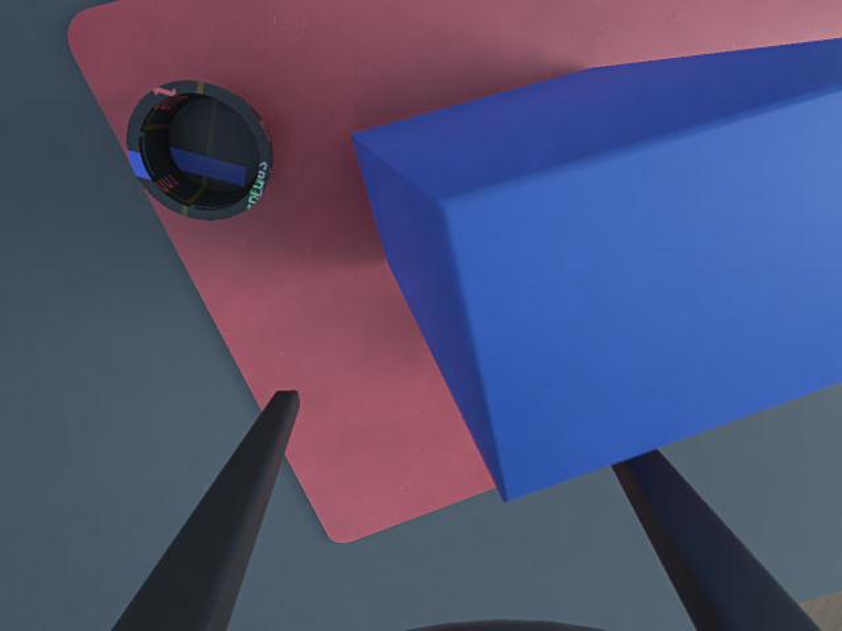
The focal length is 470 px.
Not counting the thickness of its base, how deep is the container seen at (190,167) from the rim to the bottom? 3.1cm.
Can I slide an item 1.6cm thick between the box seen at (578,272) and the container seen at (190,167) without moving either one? Yes.
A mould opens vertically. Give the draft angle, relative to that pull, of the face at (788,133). 90 degrees.
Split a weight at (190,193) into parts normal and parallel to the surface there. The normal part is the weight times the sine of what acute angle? 3 degrees.
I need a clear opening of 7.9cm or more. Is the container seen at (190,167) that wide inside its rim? No.
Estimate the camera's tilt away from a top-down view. 27 degrees.
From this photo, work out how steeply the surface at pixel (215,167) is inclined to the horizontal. 0 degrees.
